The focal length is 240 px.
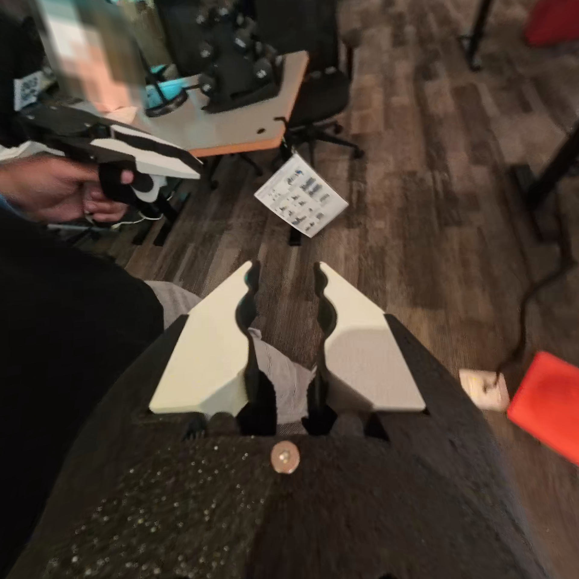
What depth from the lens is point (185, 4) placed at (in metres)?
1.492

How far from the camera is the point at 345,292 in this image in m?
0.105

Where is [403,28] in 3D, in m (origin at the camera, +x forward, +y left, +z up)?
(2.760, -1.290, 2.962)

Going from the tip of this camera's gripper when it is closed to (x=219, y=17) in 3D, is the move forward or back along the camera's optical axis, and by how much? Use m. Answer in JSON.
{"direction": "forward", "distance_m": 0.698}

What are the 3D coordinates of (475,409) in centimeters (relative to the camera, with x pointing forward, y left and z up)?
(6.2, -4.8, -3.1)

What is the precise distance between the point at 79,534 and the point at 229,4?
1.280 meters

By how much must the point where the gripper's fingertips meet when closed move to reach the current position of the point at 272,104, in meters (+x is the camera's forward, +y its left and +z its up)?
(0.845, 0.069, 0.743)

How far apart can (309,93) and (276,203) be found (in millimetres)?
837

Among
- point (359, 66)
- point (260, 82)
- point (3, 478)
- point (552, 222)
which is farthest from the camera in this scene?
point (359, 66)

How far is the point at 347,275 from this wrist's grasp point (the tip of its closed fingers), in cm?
122.3

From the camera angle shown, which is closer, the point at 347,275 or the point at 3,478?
the point at 3,478

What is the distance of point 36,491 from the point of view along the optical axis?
15.0 centimetres

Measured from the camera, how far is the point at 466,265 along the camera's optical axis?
3.971ft

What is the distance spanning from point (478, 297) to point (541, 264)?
0.339 metres

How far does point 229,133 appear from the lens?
3.133 ft

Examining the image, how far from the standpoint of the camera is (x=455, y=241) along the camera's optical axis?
4.236ft

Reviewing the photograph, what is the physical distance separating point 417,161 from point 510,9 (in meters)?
2.469

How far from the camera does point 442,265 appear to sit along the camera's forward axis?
1.240 meters

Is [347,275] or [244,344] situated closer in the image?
[244,344]

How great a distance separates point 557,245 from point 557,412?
2.628ft

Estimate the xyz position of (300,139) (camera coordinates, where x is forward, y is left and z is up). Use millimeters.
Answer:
(1750, -77, 1083)

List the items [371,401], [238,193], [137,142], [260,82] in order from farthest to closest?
[238,193], [260,82], [137,142], [371,401]

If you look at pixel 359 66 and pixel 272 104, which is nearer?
pixel 272 104

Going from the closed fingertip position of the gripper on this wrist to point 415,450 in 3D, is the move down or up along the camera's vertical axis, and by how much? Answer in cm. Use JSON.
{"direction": "down", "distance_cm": 5.1}

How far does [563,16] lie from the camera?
1.839m

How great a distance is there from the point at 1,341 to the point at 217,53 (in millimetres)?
1231

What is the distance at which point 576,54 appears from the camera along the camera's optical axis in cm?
185.0
